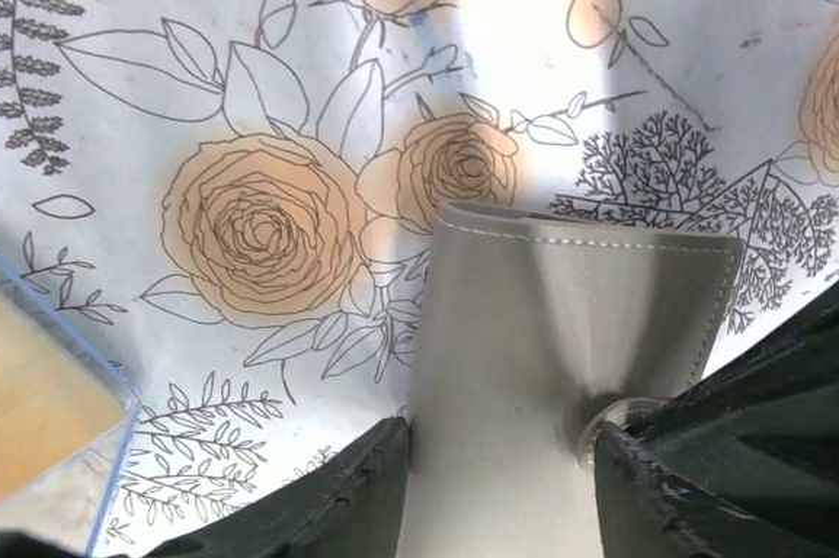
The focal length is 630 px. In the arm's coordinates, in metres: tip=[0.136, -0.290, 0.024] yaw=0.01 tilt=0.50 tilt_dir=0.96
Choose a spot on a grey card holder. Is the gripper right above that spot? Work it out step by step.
Grey card holder: pixel (573, 308)
Going straight down, the gripper lands at: (497, 434)
Gap right in the picture ~ 0.016 m
Gap up in the picture ~ 0.031 m
Picture right, in the arm's axes = (cos(yaw), sin(yaw)) = (cos(0.01), sin(0.01)) = (1.000, 0.010)
Picture up, in the arm's axes = (-sin(yaw), cos(yaw)) = (-0.010, 1.000)
Move = gap right * picture right + gap up * picture up = 0.016 * (1.000, 0.010) + 0.031 * (-0.010, 1.000) = (0.016, 0.031) m
Goal = tip + move = (0.136, -0.290) + (0.016, 0.031) = (0.152, -0.259) m
Length of the move = sqrt(0.016**2 + 0.031**2) = 0.035 m
Lined up (within 0.02 m)? 0.035 >= 0.02, so no
